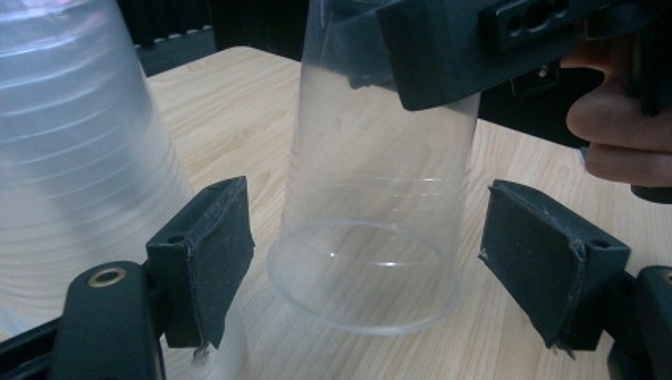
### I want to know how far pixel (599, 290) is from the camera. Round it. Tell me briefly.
From the lens, pixel (599, 290) is about 7 centimeters away.

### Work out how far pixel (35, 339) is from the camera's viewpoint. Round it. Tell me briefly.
The depth at pixel (35, 339) is 6 centimeters.

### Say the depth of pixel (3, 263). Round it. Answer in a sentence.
Seen from the camera, pixel (3, 263) lies at a depth of 9 centimeters.

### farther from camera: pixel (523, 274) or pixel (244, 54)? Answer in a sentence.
From the camera's viewpoint, the farther of pixel (523, 274) and pixel (244, 54) is pixel (244, 54).

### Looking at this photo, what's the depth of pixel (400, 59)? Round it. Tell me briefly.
Pixel (400, 59) sits 7 centimeters from the camera.

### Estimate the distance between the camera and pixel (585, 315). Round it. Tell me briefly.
The range from the camera to pixel (585, 315) is 7 centimeters.

